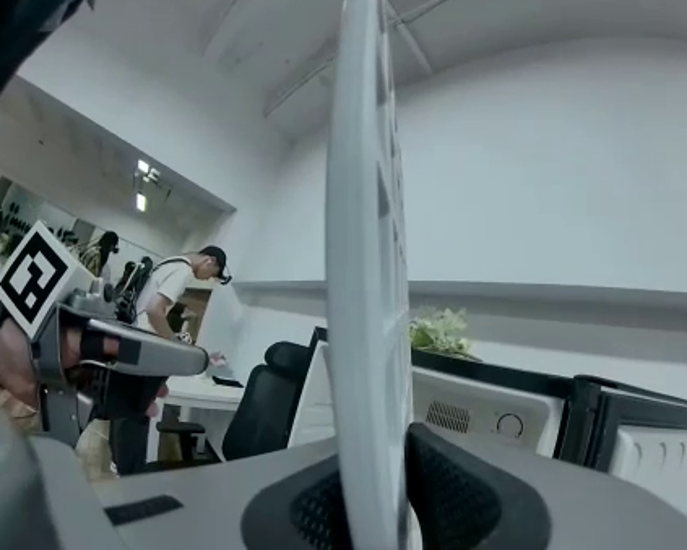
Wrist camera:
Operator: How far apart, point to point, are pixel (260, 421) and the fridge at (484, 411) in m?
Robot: 1.104
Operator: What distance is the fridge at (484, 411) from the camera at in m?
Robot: 0.338
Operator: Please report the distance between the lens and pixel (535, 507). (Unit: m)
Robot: 0.035
